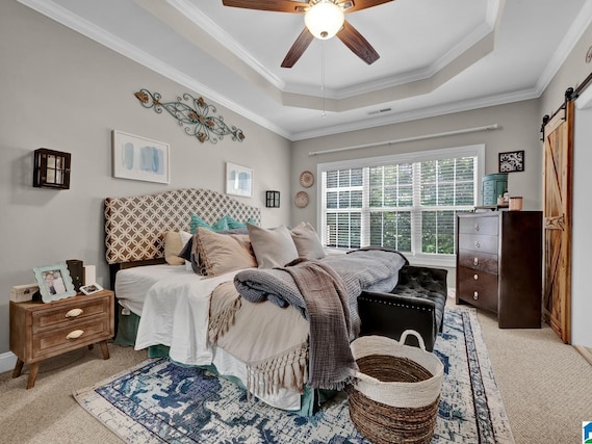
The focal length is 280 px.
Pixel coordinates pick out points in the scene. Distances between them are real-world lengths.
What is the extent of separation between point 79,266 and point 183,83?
221 centimetres

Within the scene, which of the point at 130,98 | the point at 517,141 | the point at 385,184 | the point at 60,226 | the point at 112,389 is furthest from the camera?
the point at 385,184

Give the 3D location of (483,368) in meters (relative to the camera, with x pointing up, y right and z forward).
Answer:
(-1.05, 1.35, 1.98)

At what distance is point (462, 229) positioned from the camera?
3.42 meters

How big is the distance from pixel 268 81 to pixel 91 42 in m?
1.88

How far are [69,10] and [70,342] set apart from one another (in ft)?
8.36

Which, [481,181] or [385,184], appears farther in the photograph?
[385,184]

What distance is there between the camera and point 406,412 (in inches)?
49.9

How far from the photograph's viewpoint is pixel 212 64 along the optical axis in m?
3.02

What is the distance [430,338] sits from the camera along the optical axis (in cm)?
165

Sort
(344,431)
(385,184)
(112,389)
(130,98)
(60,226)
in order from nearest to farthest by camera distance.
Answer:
(344,431), (112,389), (60,226), (130,98), (385,184)

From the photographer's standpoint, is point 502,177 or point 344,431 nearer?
point 344,431

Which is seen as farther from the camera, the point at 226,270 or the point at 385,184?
the point at 385,184

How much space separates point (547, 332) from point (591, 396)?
3.65 ft

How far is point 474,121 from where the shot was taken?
148 inches

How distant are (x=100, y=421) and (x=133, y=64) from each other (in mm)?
2938

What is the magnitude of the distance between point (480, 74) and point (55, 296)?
14.5 feet

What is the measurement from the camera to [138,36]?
104 inches

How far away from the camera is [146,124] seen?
295 centimetres

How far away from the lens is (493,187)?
3236 mm

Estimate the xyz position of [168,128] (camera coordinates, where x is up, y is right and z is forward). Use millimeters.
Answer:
(1015, -1378, 3145)

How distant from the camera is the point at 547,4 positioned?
207 cm

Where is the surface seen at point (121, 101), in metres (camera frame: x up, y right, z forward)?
(1.13, -1.64, 2.75)
